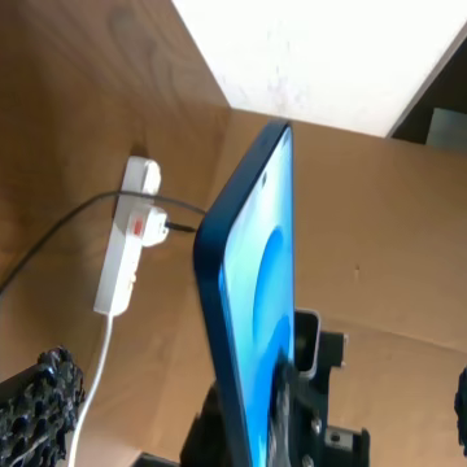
Input: With depth held fixed, what translation aligns the gripper with the phone? Tell me briefly.
Output: 0.6 cm to the left and 2.1 cm up.
Input: Please estimate how far the phone lies ahead of the gripper tips along its pointing axis. Tell me briefly.
Output: About 2.4 cm.
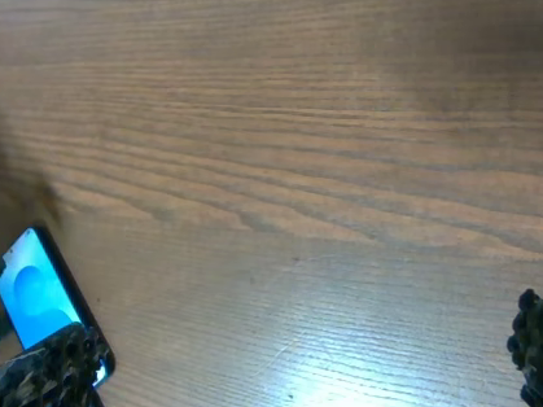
Input: Please estimate how far the phone lies ahead of the gripper tips along its pointing axis. Tell me briefly.
Output: About 22.1 cm.
